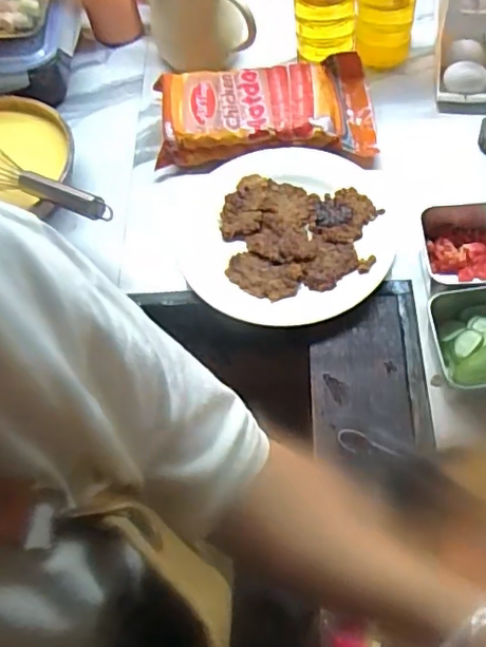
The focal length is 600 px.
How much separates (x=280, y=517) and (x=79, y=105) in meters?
0.695

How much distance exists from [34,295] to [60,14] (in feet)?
2.348

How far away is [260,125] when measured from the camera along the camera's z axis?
0.741m

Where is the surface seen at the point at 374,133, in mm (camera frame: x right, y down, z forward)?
(168, -236, 747)

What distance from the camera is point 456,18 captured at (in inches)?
29.13

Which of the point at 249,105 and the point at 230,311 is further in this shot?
the point at 249,105

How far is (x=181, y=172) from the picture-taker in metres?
0.761

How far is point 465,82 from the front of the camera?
0.760 metres

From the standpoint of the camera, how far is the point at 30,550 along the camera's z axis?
0.762 feet

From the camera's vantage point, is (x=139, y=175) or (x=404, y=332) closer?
(x=404, y=332)

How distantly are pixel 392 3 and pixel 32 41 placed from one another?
454mm

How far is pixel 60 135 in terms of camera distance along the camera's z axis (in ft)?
2.577

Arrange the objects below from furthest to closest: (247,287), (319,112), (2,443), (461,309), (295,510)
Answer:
(319,112) > (247,287) > (461,309) > (295,510) > (2,443)

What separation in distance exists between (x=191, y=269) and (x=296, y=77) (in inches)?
11.50

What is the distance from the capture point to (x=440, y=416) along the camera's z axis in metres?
0.561

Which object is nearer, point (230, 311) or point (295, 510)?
point (295, 510)

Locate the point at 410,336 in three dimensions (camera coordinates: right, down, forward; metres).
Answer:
(0.179, 0.014, 0.617)

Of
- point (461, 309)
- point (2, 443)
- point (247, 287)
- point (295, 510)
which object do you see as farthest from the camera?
point (247, 287)

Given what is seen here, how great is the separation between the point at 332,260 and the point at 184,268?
0.164 metres

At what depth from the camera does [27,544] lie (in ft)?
0.761

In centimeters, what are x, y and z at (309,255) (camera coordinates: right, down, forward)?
(7.6, -7.4, 66.3)

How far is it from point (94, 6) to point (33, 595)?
850 millimetres

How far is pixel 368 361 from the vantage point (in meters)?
0.605
